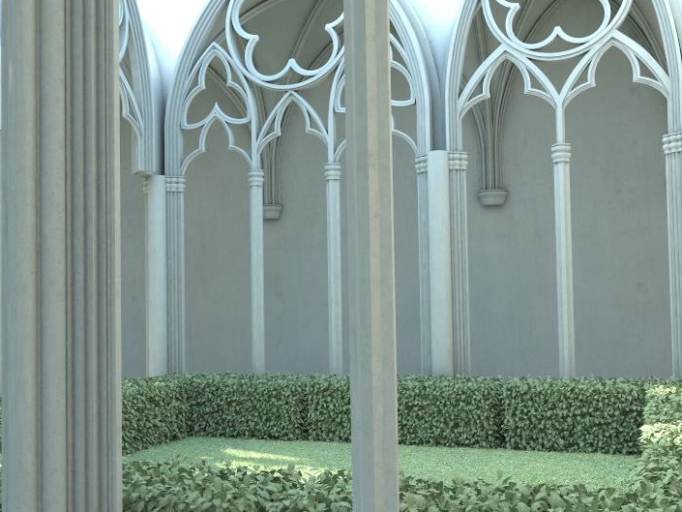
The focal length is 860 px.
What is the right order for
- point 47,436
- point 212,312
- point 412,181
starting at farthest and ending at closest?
point 212,312 > point 412,181 > point 47,436

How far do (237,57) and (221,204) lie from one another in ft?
17.0

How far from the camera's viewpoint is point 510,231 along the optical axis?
16125mm

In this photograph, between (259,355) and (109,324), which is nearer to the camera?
(109,324)

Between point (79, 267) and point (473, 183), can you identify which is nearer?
point (79, 267)

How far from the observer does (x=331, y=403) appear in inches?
455

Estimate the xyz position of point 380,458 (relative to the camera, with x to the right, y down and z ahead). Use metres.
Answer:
(0.17, 0.86, 3.64)

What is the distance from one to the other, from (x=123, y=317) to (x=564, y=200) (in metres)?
10.9

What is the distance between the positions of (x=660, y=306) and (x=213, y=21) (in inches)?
356

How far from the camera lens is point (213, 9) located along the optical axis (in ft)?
45.0

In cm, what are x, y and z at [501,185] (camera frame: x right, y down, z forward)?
(301, -132, 1622)

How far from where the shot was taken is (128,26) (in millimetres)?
12971

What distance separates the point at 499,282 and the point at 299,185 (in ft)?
14.9

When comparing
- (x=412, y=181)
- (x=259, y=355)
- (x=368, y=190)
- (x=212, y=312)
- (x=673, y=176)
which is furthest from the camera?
(x=212, y=312)

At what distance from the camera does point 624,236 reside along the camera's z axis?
1543cm

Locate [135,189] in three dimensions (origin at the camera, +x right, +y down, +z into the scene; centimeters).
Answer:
(-456, -148, 1901)

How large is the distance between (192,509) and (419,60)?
30.2 ft

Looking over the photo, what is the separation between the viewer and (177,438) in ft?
39.3

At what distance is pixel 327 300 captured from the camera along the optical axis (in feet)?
56.8

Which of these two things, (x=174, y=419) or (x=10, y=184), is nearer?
(x=10, y=184)

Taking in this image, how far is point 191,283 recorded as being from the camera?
60.4ft

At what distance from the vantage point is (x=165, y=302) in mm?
13594

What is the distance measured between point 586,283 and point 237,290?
23.1 feet
